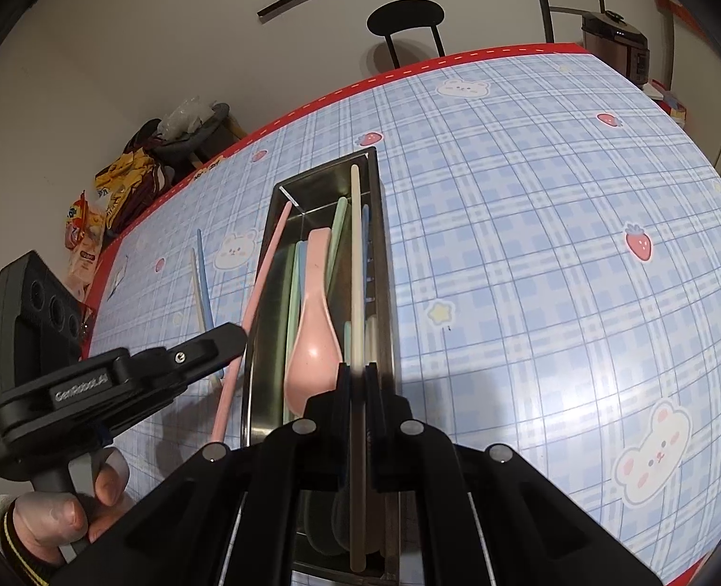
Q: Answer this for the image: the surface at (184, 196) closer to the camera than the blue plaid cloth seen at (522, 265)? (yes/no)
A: no
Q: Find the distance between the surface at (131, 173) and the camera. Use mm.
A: 707 mm
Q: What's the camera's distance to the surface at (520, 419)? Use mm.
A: 132 mm
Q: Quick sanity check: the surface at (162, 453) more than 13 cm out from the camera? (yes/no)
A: yes
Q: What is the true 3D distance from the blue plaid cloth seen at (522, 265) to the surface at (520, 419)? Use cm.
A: 9.6 cm
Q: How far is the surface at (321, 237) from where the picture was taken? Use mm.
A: 215 mm
